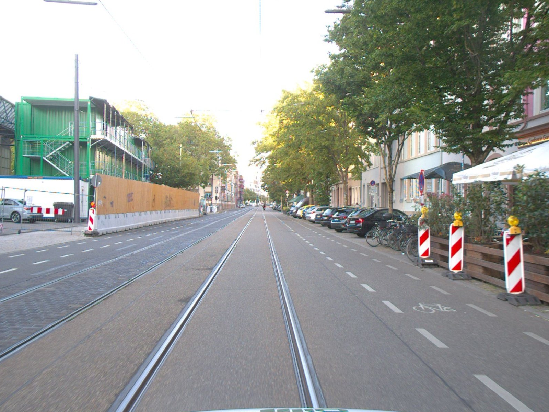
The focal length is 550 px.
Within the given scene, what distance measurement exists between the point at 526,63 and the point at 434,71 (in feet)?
10.1

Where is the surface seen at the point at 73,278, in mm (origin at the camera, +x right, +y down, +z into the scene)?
(-4151, 1426, 11484)

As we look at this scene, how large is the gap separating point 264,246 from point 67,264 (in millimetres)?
8173

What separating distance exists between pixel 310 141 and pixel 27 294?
32.7 metres

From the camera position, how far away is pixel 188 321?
745cm

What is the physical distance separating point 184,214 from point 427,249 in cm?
4673

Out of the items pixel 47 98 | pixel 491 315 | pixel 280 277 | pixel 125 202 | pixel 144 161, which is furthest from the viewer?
pixel 144 161

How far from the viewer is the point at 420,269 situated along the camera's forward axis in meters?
14.2

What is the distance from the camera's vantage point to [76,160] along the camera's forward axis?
124 ft

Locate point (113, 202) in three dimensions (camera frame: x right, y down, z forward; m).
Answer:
(-9.06, -0.22, 31.15)

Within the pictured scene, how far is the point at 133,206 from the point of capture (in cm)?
3606

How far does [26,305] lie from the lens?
8368 mm

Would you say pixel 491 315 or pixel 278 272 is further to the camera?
pixel 278 272

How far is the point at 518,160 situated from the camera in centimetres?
1131

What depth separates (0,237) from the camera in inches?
945

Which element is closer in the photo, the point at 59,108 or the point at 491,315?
the point at 491,315

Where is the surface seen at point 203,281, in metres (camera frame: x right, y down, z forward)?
(-1.44, 1.44, 11.18)

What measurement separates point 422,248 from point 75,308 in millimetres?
9441

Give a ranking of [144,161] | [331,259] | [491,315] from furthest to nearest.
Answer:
[144,161], [331,259], [491,315]

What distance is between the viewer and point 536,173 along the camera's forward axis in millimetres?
9783

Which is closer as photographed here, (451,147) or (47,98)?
(451,147)

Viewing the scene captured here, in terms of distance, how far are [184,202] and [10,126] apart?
1903 cm

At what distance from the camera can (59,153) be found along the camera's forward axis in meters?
42.4
